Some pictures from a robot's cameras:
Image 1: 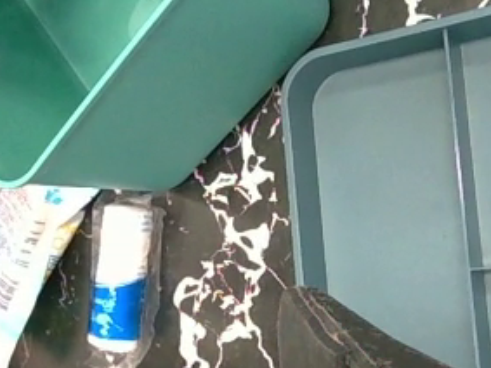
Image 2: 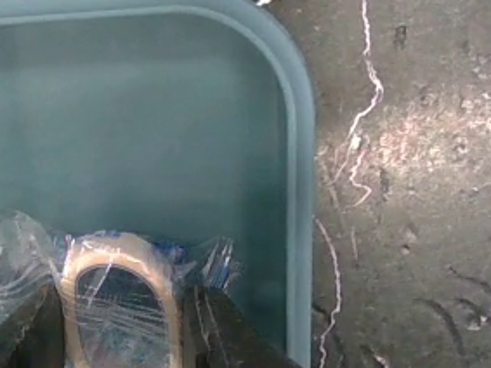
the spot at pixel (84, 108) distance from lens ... 147 millimetres
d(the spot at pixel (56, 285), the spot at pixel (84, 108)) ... 39 millimetres
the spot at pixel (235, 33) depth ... 141 millimetres
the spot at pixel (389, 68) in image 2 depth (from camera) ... 146 millimetres
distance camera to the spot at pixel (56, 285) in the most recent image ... 136 millimetres
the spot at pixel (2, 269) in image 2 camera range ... 142 millimetres
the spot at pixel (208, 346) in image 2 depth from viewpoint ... 103 millimetres
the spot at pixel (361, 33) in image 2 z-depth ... 144 millimetres
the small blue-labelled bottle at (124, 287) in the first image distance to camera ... 381 millimetres
